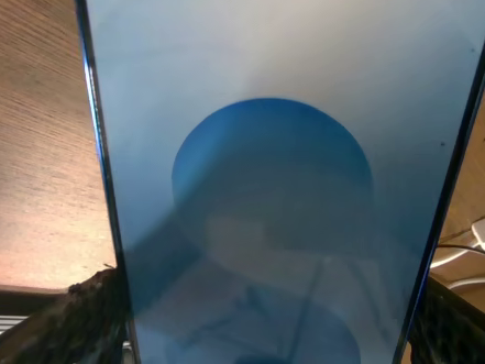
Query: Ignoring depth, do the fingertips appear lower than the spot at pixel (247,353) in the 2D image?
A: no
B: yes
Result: A
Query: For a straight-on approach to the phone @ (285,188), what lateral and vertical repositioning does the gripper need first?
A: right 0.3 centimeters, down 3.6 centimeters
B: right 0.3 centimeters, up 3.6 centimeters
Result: B
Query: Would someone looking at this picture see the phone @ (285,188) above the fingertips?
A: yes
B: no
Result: A
